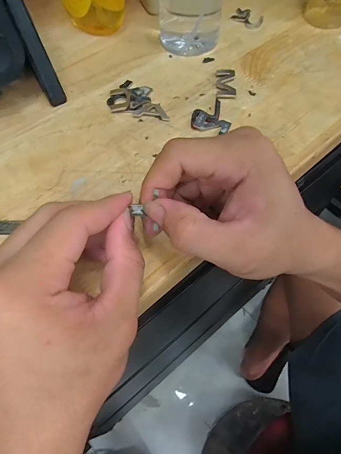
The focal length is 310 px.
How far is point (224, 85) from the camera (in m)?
0.321
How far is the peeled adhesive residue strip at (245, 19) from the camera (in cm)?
38.1
